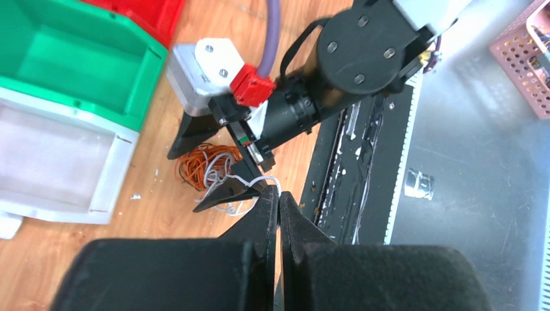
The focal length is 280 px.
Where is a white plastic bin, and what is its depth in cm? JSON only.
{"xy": [67, 149], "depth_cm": 36.3}
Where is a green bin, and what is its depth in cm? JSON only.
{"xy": [83, 59], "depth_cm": 37.9}
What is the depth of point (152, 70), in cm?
36.5
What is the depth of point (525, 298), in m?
0.51
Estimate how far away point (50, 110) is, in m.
0.30
